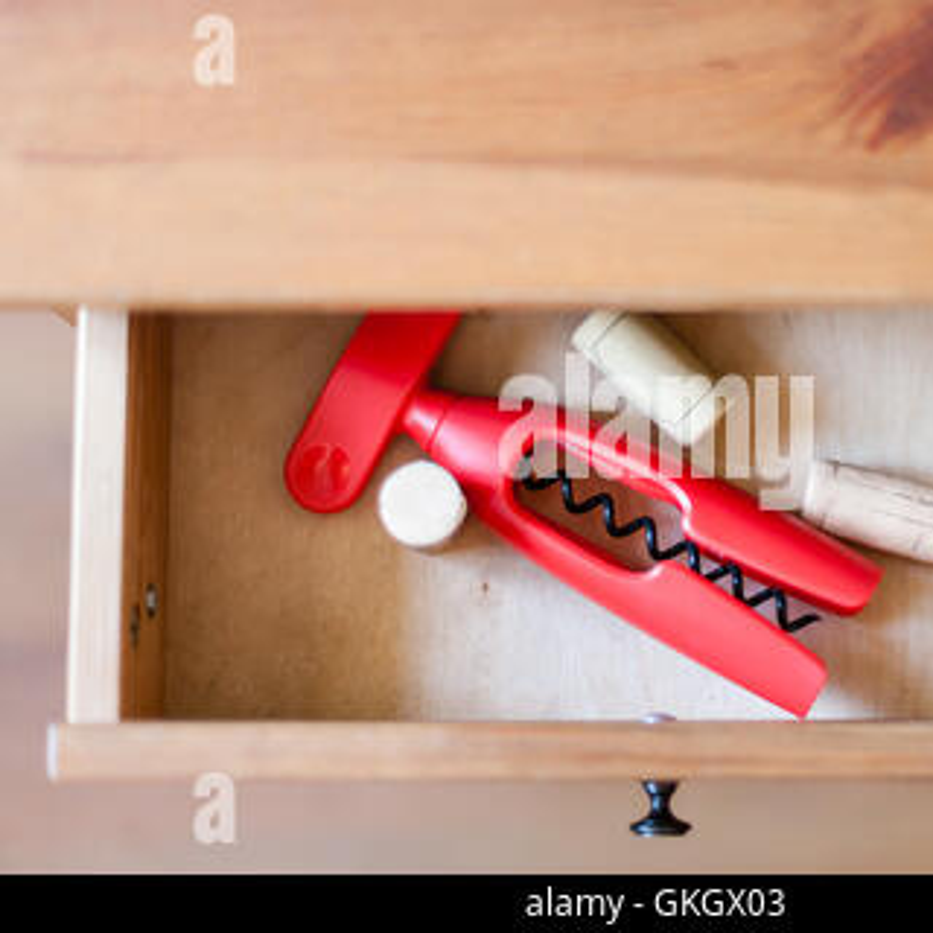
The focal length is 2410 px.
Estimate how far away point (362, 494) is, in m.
0.605
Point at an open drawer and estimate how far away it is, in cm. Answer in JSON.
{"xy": [567, 672], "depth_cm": 60.1}
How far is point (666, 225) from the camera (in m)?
0.512
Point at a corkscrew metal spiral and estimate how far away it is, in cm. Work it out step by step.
Pixel: (672, 549)
Opposite edges: (529, 473), (812, 622)
Size in the image = √((812 − 529)² + (622 − 473)²) = 320 px
Real size ≈ 7.9 cm
Depth = focal length × real size / size in the image = 2410 × 7.9 / 320 = 59.5 cm
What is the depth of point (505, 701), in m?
0.599
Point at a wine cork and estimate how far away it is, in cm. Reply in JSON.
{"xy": [887, 514], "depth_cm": 59.1}
